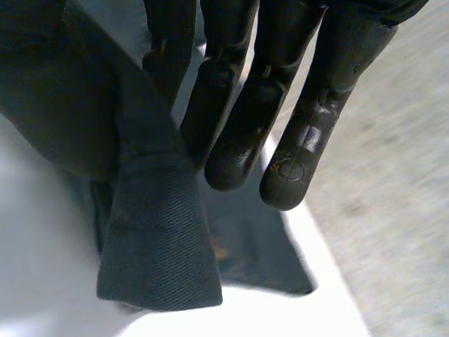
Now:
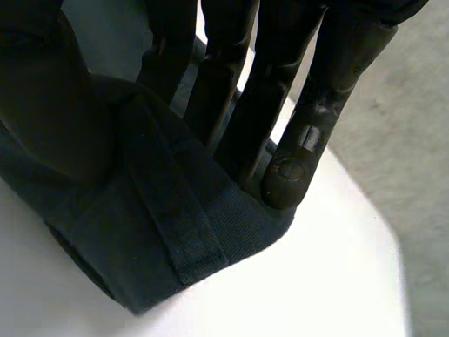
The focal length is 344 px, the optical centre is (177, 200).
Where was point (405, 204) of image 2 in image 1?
out of view
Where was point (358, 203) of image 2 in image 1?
out of view
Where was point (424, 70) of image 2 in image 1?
out of view
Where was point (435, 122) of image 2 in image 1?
out of view
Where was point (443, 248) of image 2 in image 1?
out of view
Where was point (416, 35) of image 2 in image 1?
out of view
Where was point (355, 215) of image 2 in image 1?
out of view
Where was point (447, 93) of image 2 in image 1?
out of view
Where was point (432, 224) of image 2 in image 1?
out of view
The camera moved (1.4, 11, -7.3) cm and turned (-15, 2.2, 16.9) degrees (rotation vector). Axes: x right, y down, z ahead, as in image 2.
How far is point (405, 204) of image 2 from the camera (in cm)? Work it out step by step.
In image 1: out of view, so can't triangulate
Estimated depth ≈ 65.1 cm
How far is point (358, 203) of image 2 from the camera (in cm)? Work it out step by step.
In image 1: out of view, so can't triangulate
Estimated depth ≈ 63.7 cm
